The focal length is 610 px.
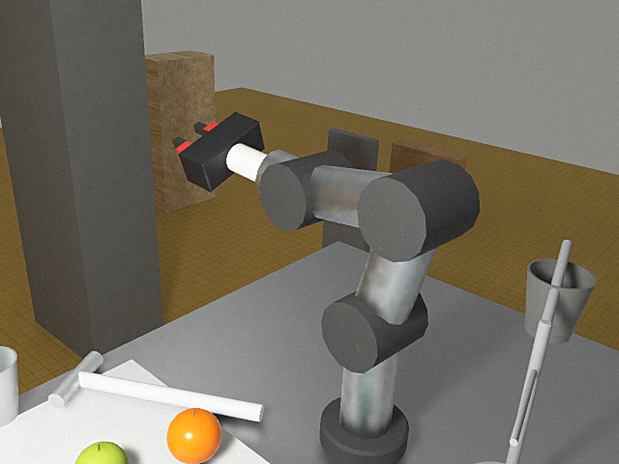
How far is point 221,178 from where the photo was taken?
3.048 ft

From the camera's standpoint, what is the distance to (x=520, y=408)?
0.588 m

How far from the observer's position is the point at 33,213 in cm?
217.0

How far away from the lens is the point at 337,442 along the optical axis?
2.683 feet

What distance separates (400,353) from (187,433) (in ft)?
1.410

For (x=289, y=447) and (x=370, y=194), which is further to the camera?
(x=289, y=447)

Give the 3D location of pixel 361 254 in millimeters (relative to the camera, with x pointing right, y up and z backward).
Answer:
(121, -53, -1415)

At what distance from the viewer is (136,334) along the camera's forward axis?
230.3cm

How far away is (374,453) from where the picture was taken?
80.3 cm

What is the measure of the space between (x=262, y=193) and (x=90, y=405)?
0.414 m

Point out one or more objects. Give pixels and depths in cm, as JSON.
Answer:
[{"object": "cup", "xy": [566, 300], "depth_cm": 73.0}, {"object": "hammer", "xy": [147, 391], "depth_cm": 91.1}]

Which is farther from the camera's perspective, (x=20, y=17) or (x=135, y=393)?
(x=20, y=17)

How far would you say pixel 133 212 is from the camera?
2120 mm

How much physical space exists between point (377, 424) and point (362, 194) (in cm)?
33.5

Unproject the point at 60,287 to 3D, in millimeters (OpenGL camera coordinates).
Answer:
(-906, -202, -2204)

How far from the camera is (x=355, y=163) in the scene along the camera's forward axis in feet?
6.640

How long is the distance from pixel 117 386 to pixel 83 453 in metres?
0.175
